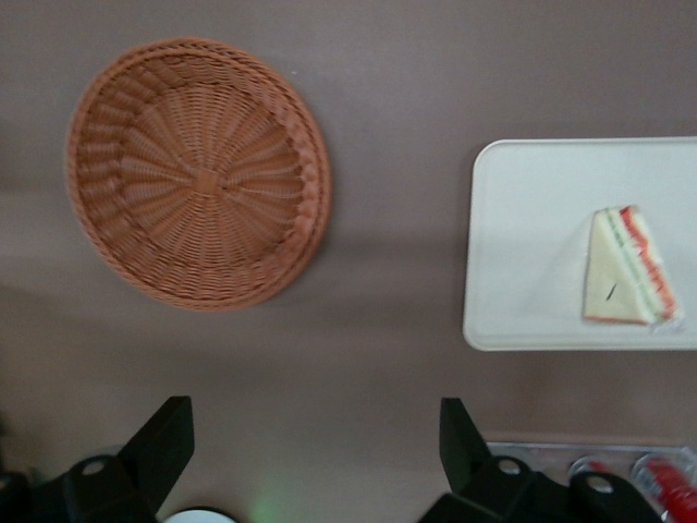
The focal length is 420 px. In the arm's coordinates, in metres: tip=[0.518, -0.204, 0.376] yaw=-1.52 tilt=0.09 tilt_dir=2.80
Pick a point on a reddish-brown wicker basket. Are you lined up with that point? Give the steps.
Reddish-brown wicker basket: at (198, 172)
Where the gripper would land: (350, 235)
Error right in the image ≈ -0.177 m
Error up in the image ≈ 0.078 m
Image right, in the arm's axes = (cos(yaw), sin(yaw)) = (cos(-1.52), sin(-1.52)) = (0.051, -0.999)
Image up, in the arm's axes = (-sin(yaw), cos(yaw)) = (0.999, 0.051)
Move = error right × image right + error up × image up = -0.177 × (0.051, -0.999) + 0.078 × (0.999, 0.051) = (0.069, 0.181) m
New position = tip + move = (0.518, -0.204) + (0.069, 0.181) = (0.587, -0.023) m
Length of the move = √(0.069² + 0.181²) = 0.194 m
Lined up (within 0.02 m)? 0.194 ≥ 0.02, so no
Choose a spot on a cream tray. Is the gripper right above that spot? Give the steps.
Cream tray: at (533, 252)
Where the gripper would land: (350, 235)
Error right in the image ≈ 0.228 m
Error up in the image ≈ -0.023 m
Image right, in the arm's axes = (cos(yaw), sin(yaw)) = (cos(-1.52), sin(-1.52)) = (0.051, -0.999)
Image up, in the arm's axes = (-sin(yaw), cos(yaw)) = (0.999, 0.051)
Move = error right × image right + error up × image up = 0.228 × (0.051, -0.999) + (-0.023) × (0.999, 0.051) = (-0.011, -0.229) m
New position = tip + move = (0.518, -0.204) + (-0.011, -0.229) = (0.507, -0.433) m
Length of the move = √((-0.011)² + (-0.229)²) = 0.229 m
Lined up (within 0.02 m)? 0.229 ≥ 0.02, so no
